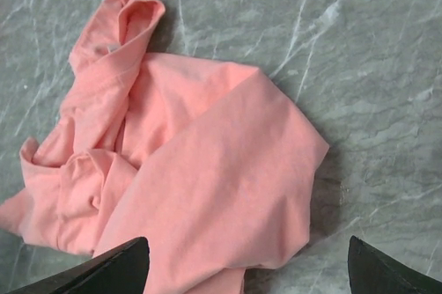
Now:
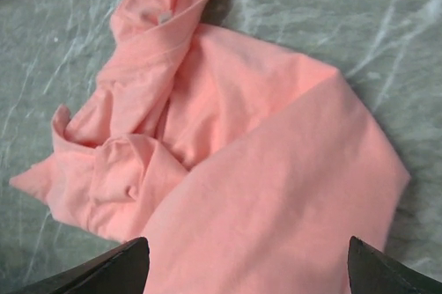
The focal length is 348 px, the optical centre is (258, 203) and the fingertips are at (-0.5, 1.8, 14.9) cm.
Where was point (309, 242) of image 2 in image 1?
[245, 208]
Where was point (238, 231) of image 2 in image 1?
[183, 209]
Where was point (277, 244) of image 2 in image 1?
[217, 214]
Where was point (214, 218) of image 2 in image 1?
[162, 201]
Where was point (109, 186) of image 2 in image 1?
[75, 200]
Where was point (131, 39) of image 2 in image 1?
[87, 69]
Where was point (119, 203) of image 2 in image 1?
[85, 217]
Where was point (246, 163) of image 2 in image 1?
[186, 150]
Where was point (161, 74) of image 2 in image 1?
[115, 95]
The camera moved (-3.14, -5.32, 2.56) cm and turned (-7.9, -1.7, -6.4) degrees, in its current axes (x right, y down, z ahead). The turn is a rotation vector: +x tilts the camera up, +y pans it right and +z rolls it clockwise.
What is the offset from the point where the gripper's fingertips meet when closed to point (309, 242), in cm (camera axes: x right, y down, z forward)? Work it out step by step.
In image 1: (245, 208)
Lens distortion: small
With the camera's turn undone = (245, 208) rotated by (7.9, 1.7, 6.4) degrees = (257, 159)
Disparity in y = 159 - 242 = -83 px
Pixels from centre = 159 - 203 = -44 px
Depth = (focal length * move down - pixels from centre * move ahead) / disparity = (348 * (-5.32) - (-44) * 2.56) / (-83) = (-1851.36 - (-112.64)) / (-83) = -1738.72 / (-83) = 20.9 cm
Right of the camera = (x - centre x) * depth / focal length = (309 - 258) * 20.9 / 348 = 3.1 cm
Down from the camera = (y - centre y) * depth / focal length = (242 - 203) * 20.9 / 348 = 2.3 cm
Offset = (right, down, depth) - fingertips = (3.1, 2.3, 20.9) - (-0.5, 1.8, 14.9) = (3.6, 0.5, 6.0) cm
Is that point where the fingertips would close? no
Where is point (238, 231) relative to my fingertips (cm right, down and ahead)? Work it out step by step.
In image 1: (183, 209)
Lens distortion: small
With the camera's turn undone = (183, 209) rotated by (7.9, 1.7, 6.4) degrees = (196, 153)
Disparity in y = 153 - 231 = -78 px
Pixels from centre = 153 - 203 = -50 px
Depth = (focal length * move down - pixels from centre * move ahead) / disparity = (348 * (-5.32) - (-50) * 2.56) / (-78) = (-1851.36 - (-128)) / (-78) = -1723.36 / (-78) = 22.1 cm
Right of the camera = (x - centre x) * depth / focal length = (238 - 258) * 22.1 / 348 = -1.3 cm
Down from the camera = (y - centre y) * depth / focal length = (231 - 203) * 22.1 / 348 = 1.8 cm
Offset = (right, down, depth) - fingertips = (-1.3, 1.8, 22.1) - (-0.5, 1.8, 14.9) = (-0.8, 0.0, 7.2) cm
Is that point where the fingertips would close? no
